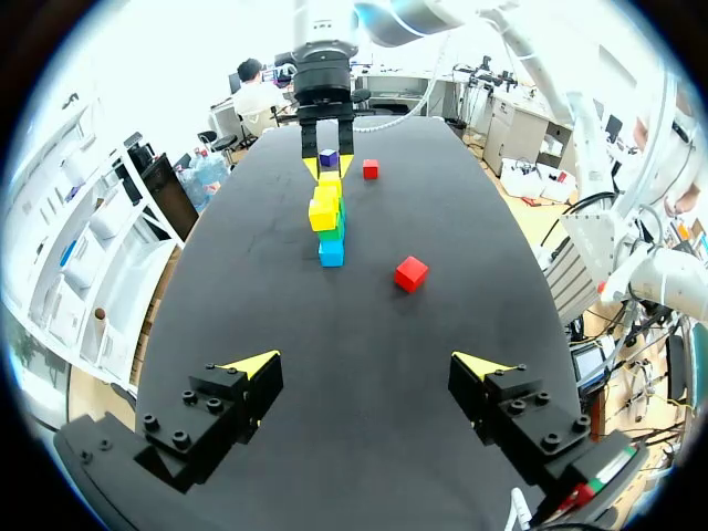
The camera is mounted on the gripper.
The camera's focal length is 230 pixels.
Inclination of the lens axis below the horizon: 53°
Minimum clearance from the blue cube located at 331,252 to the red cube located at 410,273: 7.3 cm
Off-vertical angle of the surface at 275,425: 90°
